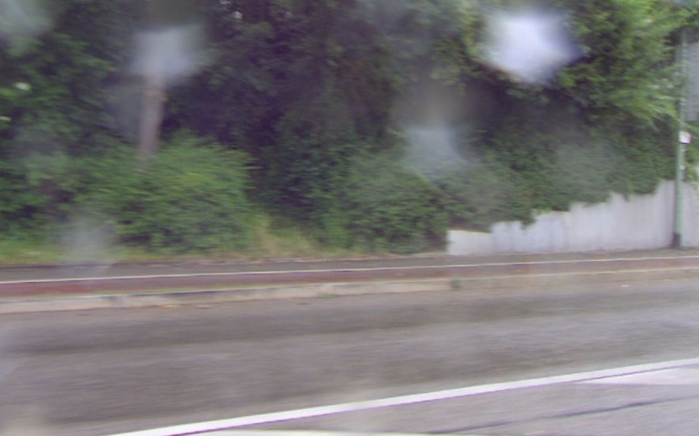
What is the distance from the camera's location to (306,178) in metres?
15.8

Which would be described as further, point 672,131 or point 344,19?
point 672,131

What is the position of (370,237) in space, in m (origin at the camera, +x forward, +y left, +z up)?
(14.55, -0.31, -0.32)

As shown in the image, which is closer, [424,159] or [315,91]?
[424,159]

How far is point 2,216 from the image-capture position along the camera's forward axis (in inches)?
503

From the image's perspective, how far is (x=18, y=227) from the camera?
507 inches

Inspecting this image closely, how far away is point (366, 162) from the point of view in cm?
1508

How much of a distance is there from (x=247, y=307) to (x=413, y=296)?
2.02 metres

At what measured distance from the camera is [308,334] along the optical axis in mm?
15804

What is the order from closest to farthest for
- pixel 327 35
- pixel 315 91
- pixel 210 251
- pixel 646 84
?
pixel 210 251, pixel 327 35, pixel 315 91, pixel 646 84

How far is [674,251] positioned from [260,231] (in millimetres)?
7085

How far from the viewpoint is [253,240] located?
13.4 metres

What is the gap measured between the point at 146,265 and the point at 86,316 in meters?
2.80

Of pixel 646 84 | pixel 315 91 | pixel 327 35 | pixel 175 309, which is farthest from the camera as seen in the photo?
pixel 646 84

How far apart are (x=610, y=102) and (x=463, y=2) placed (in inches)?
164

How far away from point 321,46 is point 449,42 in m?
2.22

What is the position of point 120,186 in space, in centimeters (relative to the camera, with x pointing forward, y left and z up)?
(1275, 361, 47)

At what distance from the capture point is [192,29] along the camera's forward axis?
18.9 metres

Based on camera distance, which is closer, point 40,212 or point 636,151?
point 40,212

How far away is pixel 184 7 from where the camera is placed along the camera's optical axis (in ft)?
54.6

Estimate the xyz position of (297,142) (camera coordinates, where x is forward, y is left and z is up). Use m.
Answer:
(16.22, 1.03, 1.40)

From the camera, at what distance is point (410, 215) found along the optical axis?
587 inches

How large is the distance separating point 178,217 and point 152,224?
44 cm
